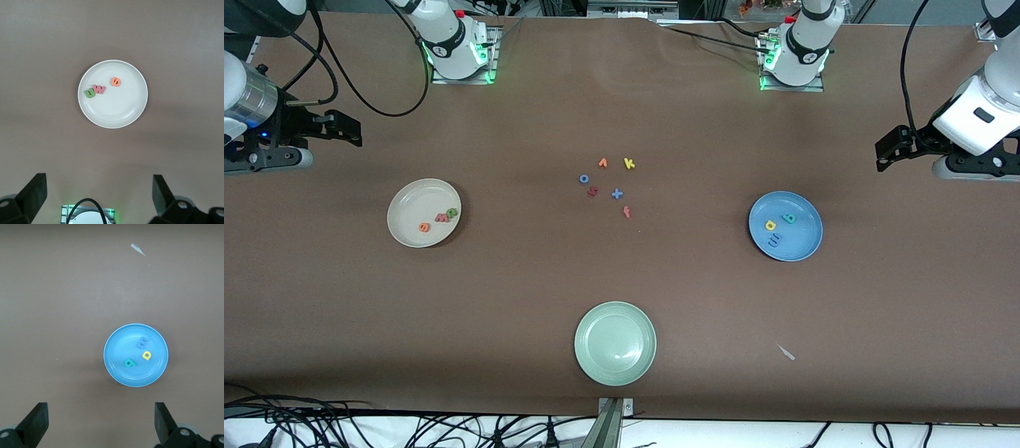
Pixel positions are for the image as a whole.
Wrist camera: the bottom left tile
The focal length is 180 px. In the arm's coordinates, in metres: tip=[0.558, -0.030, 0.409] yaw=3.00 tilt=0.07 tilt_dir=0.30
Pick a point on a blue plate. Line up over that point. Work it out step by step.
Blue plate: pixel (119, 348)
Spot straight below the gripper: (119, 341)
Gap right in the picture: about 0.003 m
Gap up in the picture: about -0.019 m
Picture right, in the arm's axes = (cos(yaw), sin(yaw)) = (cos(3.00), sin(3.00)) = (-0.990, 0.141)
Picture up, in the arm's axes = (-sin(yaw), cos(yaw)) = (-0.141, -0.990)
Move = gap right * picture right + gap up * picture up = 0.003 * (-0.990, 0.141) + (-0.019) * (-0.141, -0.990) = (0.000, 0.019) m
New position = tip + move = (0.558, -0.030) + (0.000, 0.019) = (0.558, -0.011) m
Distance to move = sqrt(0.000^2 + 0.019^2) = 0.019 m
Lined up to begin with (within 0.02 m)? 0.019 < 0.02, so yes
